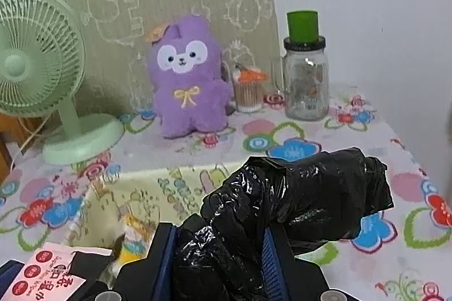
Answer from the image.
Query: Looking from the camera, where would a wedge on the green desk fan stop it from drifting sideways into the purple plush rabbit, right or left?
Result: right
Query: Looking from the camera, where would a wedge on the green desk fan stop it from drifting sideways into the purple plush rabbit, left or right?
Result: right
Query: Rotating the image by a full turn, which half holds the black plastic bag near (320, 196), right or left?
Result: right
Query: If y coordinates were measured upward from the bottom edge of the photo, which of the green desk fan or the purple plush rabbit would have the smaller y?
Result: the purple plush rabbit
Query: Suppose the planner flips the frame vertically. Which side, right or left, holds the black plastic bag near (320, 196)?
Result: right
